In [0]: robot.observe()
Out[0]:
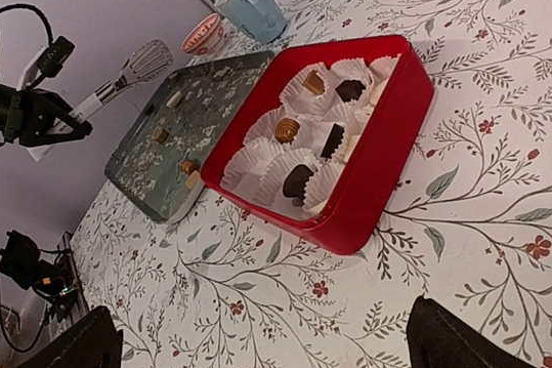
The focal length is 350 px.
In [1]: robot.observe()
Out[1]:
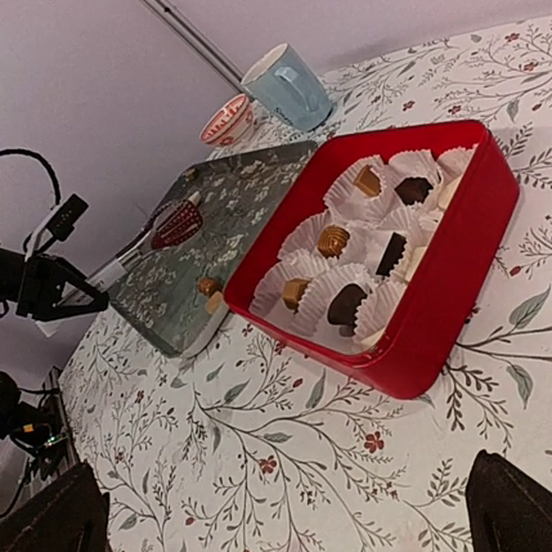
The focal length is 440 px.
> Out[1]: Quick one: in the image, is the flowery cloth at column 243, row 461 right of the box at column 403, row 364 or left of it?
Left.
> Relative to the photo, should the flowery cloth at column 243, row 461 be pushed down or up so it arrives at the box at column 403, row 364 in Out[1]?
Up.
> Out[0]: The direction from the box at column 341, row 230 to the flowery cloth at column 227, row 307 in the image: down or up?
Down.
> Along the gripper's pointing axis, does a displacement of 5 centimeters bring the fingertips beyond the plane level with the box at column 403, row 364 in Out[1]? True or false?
False.
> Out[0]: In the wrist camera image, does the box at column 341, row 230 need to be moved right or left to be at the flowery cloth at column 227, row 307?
Left.
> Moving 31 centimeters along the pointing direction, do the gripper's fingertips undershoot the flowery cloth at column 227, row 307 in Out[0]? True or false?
False.
